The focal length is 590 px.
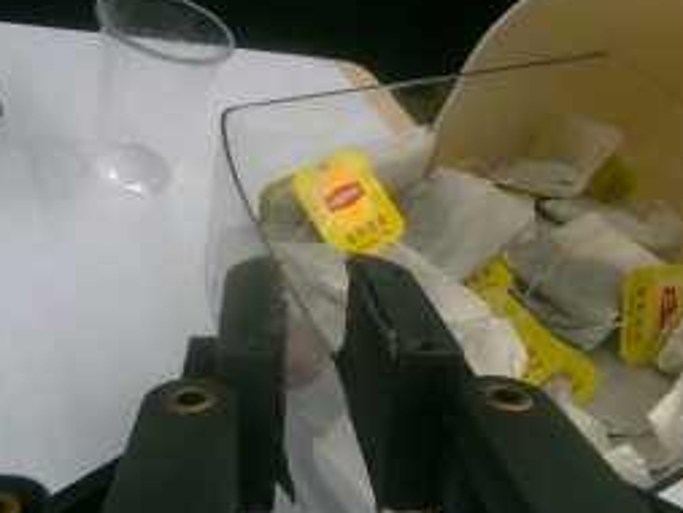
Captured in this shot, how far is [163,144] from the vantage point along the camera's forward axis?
1.020 ft

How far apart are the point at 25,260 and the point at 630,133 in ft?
0.869

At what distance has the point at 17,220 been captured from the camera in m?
0.280

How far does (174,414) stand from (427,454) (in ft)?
0.115

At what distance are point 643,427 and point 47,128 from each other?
1.097 ft

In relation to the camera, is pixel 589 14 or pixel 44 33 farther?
pixel 44 33

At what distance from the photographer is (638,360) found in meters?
0.186

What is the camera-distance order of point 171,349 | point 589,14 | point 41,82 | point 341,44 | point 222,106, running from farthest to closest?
point 341,44 > point 222,106 > point 41,82 > point 171,349 > point 589,14

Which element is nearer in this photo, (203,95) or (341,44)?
(203,95)

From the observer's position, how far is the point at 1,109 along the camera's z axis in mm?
305

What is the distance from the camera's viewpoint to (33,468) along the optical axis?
0.205m

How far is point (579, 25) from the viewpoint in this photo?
0.193m

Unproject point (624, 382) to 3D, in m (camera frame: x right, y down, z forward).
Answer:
(0.081, 0.037, 0.183)

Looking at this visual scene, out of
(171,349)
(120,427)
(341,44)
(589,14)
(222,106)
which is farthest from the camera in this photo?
(341,44)

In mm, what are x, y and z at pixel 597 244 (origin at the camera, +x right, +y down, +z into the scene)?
(81, -4, 201)

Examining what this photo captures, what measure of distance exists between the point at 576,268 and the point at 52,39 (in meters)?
0.389

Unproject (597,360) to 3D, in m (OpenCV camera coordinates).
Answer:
(0.073, 0.030, 0.181)

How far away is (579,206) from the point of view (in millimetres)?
226

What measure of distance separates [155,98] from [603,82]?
19.5 centimetres

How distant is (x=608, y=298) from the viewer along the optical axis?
18.4cm

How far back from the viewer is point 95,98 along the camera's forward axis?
37.8 cm

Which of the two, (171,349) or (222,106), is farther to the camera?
(222,106)

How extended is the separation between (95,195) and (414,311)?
0.278m
